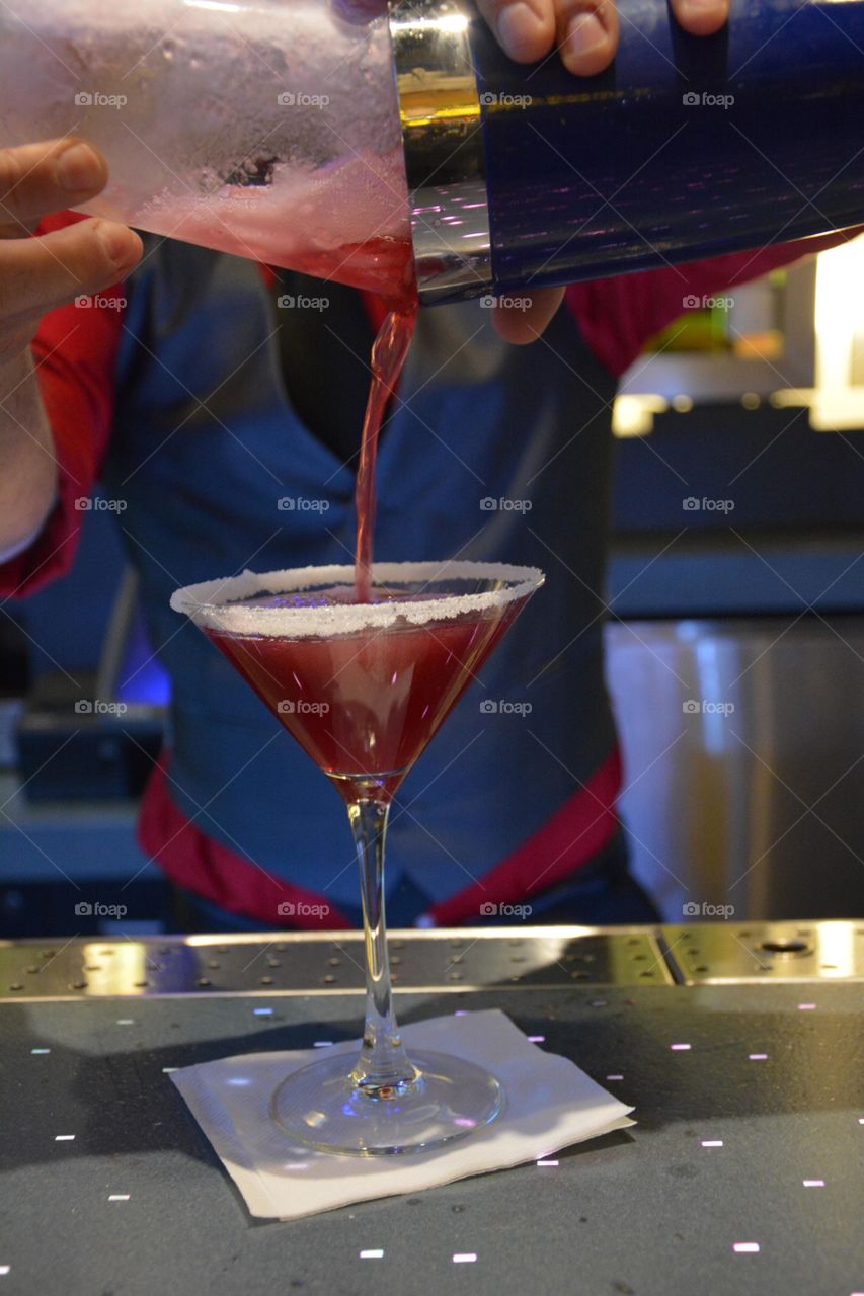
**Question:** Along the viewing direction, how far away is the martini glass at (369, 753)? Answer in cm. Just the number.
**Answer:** 64.5

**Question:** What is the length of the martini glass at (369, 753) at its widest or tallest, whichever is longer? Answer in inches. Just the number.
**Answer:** 7.1

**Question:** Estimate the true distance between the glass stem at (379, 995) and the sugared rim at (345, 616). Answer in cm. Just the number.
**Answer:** 12.5

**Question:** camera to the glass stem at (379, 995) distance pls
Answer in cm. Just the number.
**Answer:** 63.8

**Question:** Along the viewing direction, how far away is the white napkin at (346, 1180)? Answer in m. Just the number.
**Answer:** 0.584

